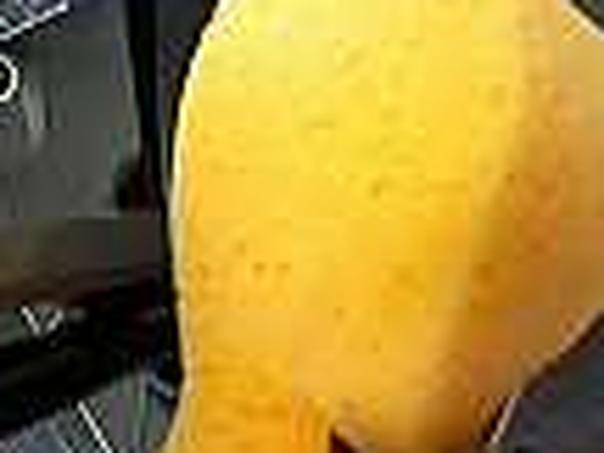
Camera-to-point (69, 41) range? No need to be exact.
=> Approximately 0.52 m
In this picture, how far from the camera is point (25, 53)? No need to be exact.
=> Approximately 0.54 m
What depth does the camera see point (562, 399) at? No need to be exact.
=> Approximately 0.65 m
